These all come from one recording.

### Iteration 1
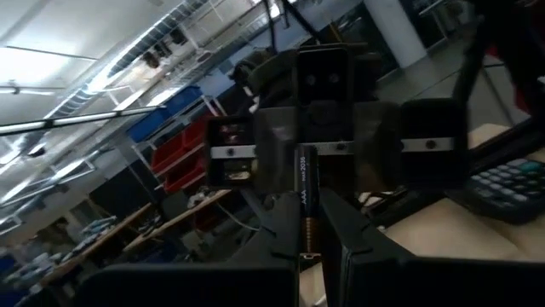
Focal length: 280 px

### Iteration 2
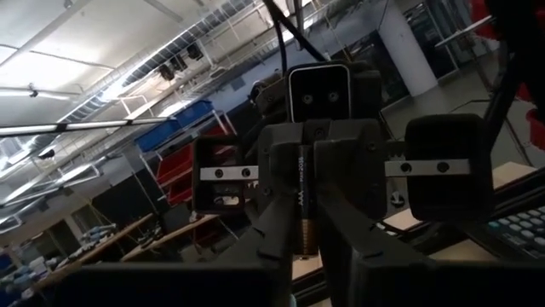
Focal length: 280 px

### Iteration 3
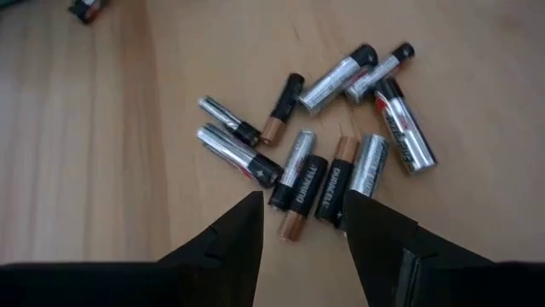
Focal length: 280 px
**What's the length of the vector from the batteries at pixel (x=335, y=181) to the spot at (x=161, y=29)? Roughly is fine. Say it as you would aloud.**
seventeen centimetres

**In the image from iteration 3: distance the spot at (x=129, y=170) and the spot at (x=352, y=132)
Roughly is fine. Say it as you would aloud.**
thirteen centimetres

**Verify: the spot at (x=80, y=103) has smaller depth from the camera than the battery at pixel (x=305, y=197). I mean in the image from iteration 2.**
no

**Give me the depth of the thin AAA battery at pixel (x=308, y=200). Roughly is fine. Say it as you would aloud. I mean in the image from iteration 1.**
ten centimetres

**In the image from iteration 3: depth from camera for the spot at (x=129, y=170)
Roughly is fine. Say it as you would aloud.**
sixteen centimetres

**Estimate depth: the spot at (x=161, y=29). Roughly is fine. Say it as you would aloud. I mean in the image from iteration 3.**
twenty centimetres

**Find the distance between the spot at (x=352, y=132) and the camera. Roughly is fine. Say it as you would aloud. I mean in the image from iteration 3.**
fifteen centimetres

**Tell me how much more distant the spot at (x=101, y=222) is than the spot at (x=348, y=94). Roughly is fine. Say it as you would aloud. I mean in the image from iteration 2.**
three hundred eighty centimetres

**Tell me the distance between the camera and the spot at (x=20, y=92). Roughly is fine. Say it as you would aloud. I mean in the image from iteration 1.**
three hundred thirty-nine centimetres

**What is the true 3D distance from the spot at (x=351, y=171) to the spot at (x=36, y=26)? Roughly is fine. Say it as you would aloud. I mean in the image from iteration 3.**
twenty-eight centimetres

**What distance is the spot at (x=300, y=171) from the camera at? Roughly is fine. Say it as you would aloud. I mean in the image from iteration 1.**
eleven centimetres

